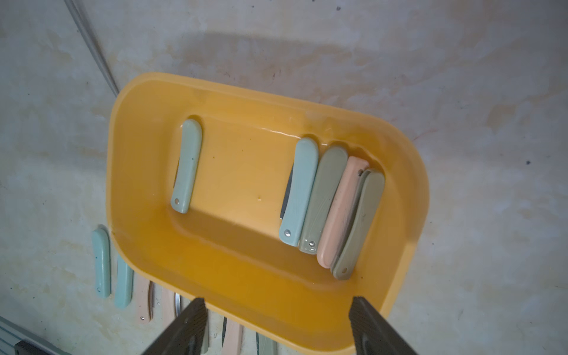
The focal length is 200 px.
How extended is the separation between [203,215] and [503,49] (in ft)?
0.953

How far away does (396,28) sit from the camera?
0.522ft

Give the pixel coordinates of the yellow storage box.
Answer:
(246,92)

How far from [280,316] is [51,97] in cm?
40.9

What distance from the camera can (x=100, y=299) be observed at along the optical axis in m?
0.303

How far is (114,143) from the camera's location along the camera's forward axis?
16.0 centimetres

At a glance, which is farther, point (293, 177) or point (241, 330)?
point (241, 330)

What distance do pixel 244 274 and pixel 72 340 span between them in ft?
1.266

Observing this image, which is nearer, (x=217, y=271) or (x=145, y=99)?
(x=145, y=99)

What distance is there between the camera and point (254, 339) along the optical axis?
0.241m

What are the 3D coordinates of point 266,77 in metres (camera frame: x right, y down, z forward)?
(-0.013, -0.096, 0.192)

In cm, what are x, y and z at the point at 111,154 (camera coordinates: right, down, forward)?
(-13.7, -2.3, 16.2)

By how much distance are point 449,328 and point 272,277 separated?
0.169m

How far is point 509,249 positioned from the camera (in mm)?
161

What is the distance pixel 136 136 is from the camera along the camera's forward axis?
175mm

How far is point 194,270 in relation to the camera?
19.1cm

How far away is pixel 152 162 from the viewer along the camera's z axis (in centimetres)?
19.7
